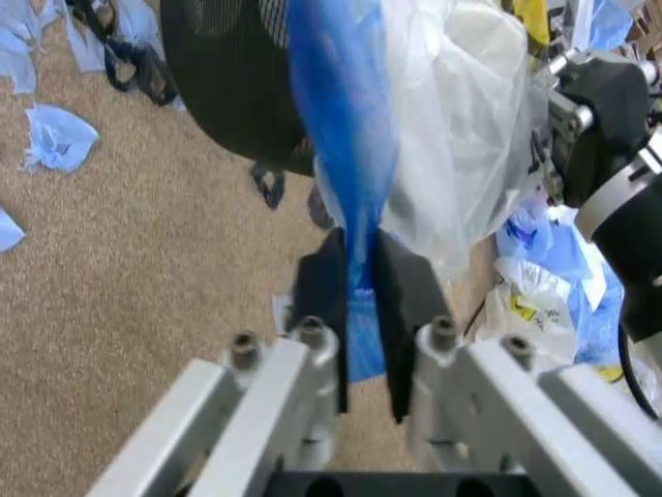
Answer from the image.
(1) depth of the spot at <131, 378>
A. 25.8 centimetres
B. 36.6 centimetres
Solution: B
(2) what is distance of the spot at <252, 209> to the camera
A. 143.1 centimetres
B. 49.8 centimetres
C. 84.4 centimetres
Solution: B
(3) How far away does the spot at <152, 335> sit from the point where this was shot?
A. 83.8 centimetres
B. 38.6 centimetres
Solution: B
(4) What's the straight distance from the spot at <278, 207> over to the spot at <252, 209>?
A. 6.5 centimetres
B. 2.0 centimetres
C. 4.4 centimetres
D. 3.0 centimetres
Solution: C
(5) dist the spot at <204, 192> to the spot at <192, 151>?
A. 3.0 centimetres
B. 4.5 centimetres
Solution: B
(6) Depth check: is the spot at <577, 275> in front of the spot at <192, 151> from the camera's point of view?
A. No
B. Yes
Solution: A
